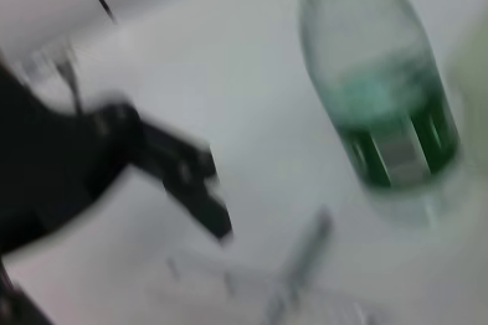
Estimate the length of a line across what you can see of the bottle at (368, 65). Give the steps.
Actual size ≈ 5.7 cm
Endpoints: (317, 89), (427, 38)
Size in pixels = √((427 − 317)² + (89 − 38)²) = 121 px
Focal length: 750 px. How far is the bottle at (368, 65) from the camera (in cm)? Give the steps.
Depth = focal length × actual size ÷ size in pixels = 750 × 5.7 ÷ 121 = 35.3 cm
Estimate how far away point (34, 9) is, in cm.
72.4
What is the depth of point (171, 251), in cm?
44.6
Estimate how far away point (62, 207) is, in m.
0.278
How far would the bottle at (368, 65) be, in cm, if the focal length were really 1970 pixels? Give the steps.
Depth = focal length × actual size ÷ size in pixels = 1970 × 5.7 ÷ 121 = 92.8 cm
